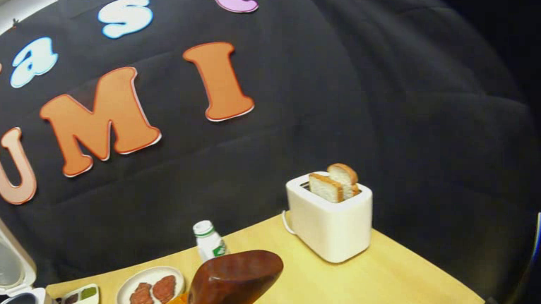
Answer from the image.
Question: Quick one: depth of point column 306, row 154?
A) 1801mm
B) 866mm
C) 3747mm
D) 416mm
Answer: B

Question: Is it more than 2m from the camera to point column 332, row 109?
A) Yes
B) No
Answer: B

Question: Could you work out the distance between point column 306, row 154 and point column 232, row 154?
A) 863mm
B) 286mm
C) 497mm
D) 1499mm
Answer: B

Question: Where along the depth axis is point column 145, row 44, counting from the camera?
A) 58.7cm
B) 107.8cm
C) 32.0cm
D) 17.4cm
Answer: A

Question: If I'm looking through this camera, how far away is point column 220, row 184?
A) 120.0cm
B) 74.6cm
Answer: B

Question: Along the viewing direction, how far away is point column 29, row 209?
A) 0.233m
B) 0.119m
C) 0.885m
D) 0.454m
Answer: D

